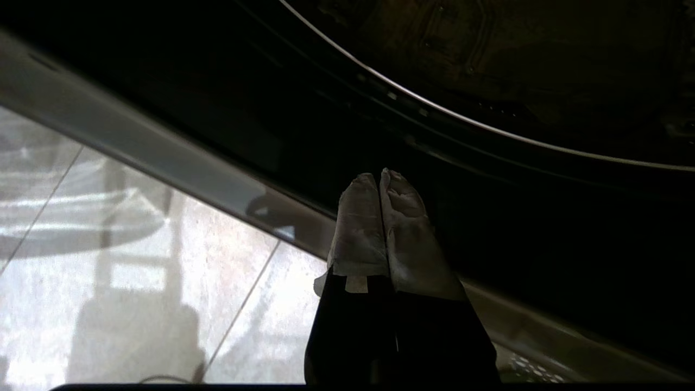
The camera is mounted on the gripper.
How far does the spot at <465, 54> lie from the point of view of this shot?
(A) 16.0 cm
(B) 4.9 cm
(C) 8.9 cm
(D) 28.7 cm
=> (D)
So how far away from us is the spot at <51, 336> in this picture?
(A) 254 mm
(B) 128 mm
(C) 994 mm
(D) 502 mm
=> (D)
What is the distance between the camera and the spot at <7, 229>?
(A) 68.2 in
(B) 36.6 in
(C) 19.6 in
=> (C)
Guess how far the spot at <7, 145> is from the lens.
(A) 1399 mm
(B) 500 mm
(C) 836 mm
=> (B)
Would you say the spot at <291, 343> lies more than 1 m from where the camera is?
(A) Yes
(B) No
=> (B)
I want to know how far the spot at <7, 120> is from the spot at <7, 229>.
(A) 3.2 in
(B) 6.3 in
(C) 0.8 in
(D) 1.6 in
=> (B)
